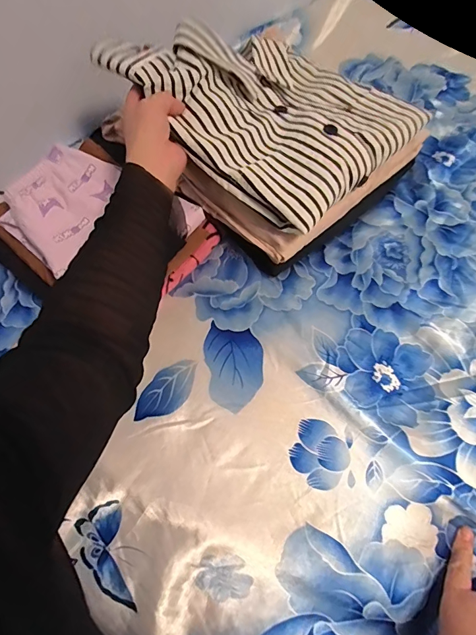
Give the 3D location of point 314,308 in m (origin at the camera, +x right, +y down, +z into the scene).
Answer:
(0.095, -0.011, 0.491)

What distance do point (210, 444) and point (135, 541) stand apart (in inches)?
4.80

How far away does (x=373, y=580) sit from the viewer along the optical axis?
366 mm

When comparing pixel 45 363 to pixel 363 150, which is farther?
pixel 363 150

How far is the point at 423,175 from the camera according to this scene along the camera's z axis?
1.953 feet

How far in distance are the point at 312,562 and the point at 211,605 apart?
105 mm

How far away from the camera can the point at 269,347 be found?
1.544ft

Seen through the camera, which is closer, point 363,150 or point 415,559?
point 415,559

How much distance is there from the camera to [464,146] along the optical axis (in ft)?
2.055

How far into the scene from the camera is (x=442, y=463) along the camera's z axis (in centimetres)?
41.7

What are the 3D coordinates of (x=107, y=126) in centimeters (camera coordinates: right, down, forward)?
(-20.0, -29.3, 60.6)

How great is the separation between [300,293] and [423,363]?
0.167 m

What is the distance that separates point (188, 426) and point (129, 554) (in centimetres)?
14.3

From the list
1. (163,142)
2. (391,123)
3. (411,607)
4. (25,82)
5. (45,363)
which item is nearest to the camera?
(45,363)

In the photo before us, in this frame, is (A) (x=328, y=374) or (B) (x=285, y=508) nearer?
(B) (x=285, y=508)

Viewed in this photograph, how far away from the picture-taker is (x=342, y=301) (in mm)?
501

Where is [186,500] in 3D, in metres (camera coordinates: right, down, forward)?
(-0.052, 0.182, 0.396)

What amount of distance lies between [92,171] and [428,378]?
50.5 centimetres

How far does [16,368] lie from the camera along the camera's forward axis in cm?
26.8

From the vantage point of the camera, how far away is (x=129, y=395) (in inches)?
13.07

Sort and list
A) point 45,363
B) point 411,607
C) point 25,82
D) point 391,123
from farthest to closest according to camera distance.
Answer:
point 25,82 > point 391,123 > point 411,607 > point 45,363

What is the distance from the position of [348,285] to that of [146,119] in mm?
310

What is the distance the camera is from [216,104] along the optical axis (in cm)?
49.9
